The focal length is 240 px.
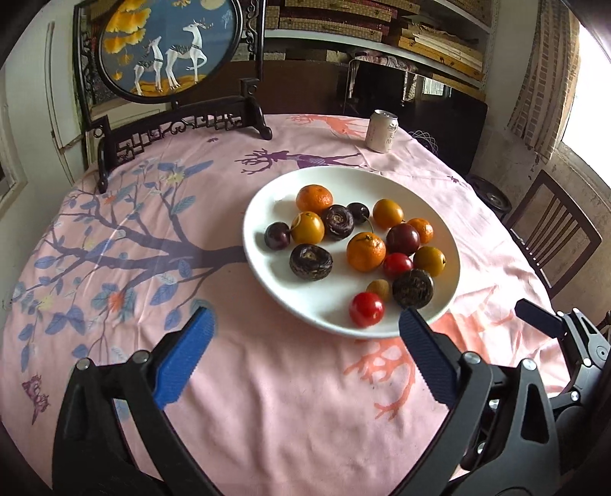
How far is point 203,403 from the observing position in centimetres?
14.4

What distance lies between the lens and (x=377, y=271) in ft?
0.808

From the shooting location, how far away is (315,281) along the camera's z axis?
0.759 ft

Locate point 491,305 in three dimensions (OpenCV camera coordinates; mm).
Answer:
(241, 83, 225)

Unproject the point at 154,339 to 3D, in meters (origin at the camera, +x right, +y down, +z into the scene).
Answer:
(-0.141, 0.091, 0.171)

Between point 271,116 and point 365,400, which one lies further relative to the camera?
point 271,116

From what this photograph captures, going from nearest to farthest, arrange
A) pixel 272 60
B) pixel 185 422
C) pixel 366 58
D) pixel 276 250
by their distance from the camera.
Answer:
pixel 185 422 → pixel 276 250 → pixel 272 60 → pixel 366 58

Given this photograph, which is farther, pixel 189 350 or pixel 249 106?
pixel 249 106

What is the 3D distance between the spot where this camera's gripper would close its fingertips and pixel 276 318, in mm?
89

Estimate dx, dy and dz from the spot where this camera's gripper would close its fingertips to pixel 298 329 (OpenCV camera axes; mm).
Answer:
(-6, 45, 72)

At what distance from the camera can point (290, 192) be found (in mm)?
308

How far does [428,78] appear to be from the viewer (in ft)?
2.965

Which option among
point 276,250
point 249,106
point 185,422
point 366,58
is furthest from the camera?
point 366,58

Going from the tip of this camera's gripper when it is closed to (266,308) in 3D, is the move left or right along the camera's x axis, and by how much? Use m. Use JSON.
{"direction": "left", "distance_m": 0.037}

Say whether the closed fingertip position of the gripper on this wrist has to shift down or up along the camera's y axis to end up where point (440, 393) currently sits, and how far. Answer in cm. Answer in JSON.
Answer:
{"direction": "down", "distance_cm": 2.3}

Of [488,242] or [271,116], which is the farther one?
[271,116]

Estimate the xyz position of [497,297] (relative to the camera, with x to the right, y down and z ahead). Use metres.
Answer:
(0.260, 0.075, 0.234)

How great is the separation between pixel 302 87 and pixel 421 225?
1040 millimetres

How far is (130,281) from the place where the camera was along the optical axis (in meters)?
0.210

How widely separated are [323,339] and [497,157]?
5.504 ft

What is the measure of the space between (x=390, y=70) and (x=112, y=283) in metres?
1.310

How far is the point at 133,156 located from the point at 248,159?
0.900 ft

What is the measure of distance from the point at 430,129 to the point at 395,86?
1.091ft

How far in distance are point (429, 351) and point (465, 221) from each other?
1.144ft

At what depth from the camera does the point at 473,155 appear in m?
1.189

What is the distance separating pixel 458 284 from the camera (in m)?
0.209

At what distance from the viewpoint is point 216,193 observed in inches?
12.53
